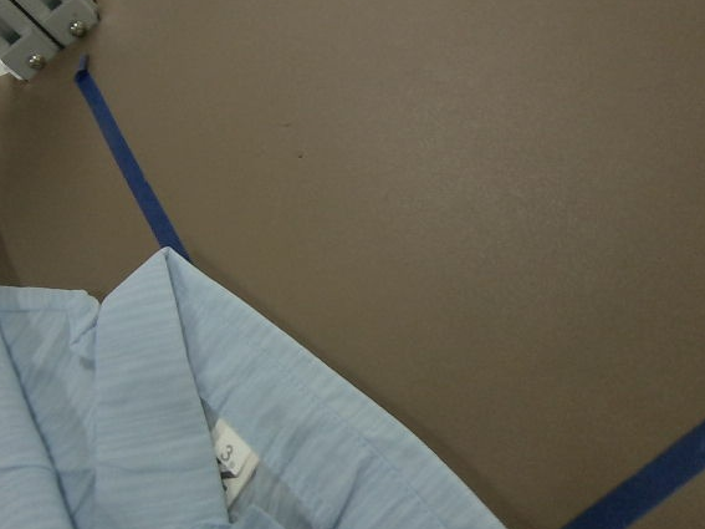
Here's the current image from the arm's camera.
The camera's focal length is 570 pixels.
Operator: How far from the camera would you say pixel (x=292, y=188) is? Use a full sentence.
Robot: From where the picture was taken, pixel (x=292, y=188) is about 10.3 inches away.
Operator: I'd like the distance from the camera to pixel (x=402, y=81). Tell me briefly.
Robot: Judging by eye, pixel (x=402, y=81) is 10.4 inches from the camera.
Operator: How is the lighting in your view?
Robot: Rather dim
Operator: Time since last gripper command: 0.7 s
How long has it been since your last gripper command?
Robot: It has been 0.7 seconds since my last gripper command.
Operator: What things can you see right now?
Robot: Light blue garment, white tag, blue tape, brown surface, grey part with screws
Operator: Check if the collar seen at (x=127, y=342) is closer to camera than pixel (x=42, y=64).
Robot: Yes.
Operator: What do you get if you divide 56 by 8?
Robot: Dividing 56 by 8 gives 7.
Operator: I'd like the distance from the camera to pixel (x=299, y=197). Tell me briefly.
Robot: The camera sees pixel (x=299, y=197) at a depth of 10.2 inches.
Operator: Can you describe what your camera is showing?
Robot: A light blue garment with a white tag lies on a brown surface marked with strips of blue tape, and a grey metal part with screws shows in the top left corner.
